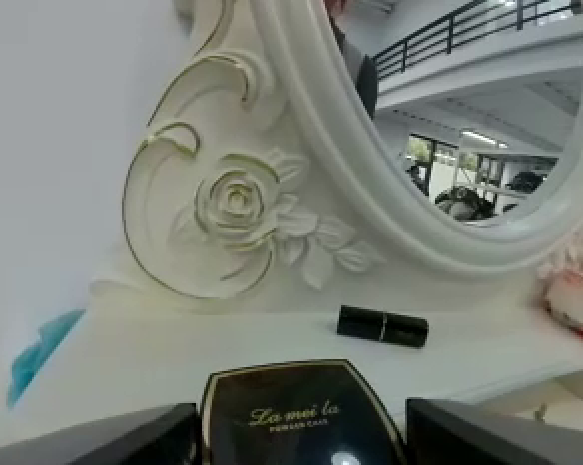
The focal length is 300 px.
Depth comparison of point 546,242 and point 68,350: the farther is point 546,242.
Relative to the camera, point 568,242 sits at a depth of 32.2 centimeters.
A string stretched from point 402,278 to point 546,242 would measure 19.8 centimeters.
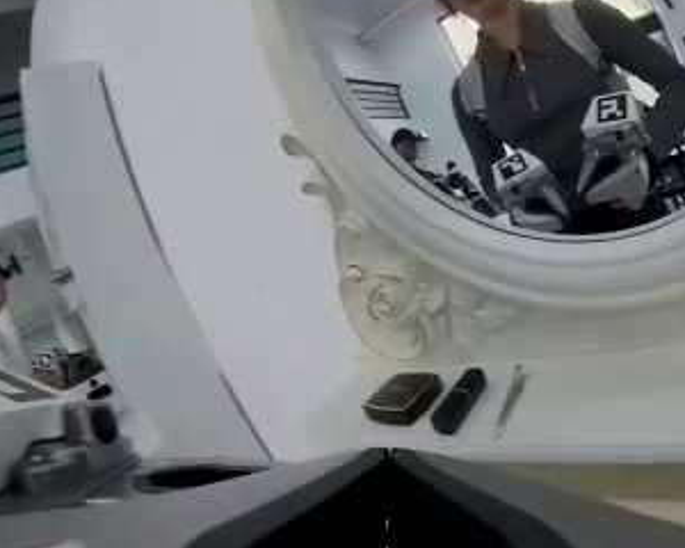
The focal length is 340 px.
Depth comparison of point 197,236 and point 551,329: the farther is point 197,236.
Relative to the camera, point 149,284 sits at a depth of 95.9 centimeters.
A string stretched from point 197,236 to point 496,252 would measure 70.5 centimeters.
